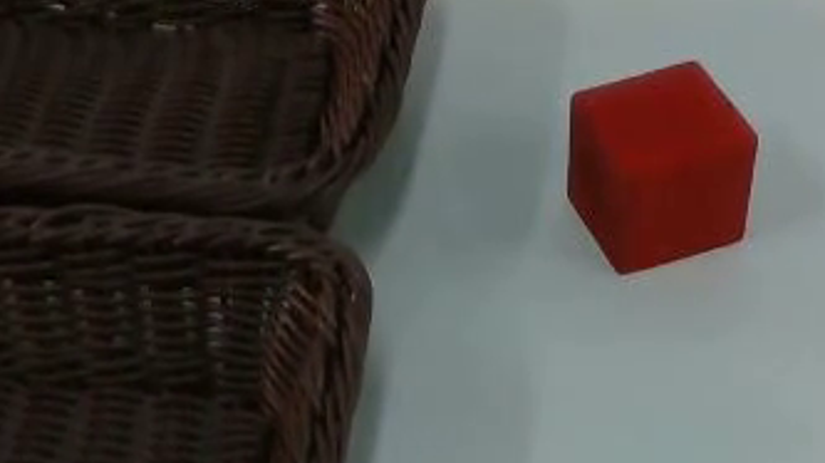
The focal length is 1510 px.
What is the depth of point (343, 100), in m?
0.535
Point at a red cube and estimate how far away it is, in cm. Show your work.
Location: (660, 144)
Endpoints: (570, 191), (757, 141)
Apparent size = √((757 - 570)² + (191 - 141)²) = 194 px
Actual size ≈ 7.1 cm
Distance from the camera = focal length · actual size / apparent size = 1510 · 7.1 / 194 = 55.3 cm
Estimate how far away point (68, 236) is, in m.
0.479
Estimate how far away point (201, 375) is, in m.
0.495
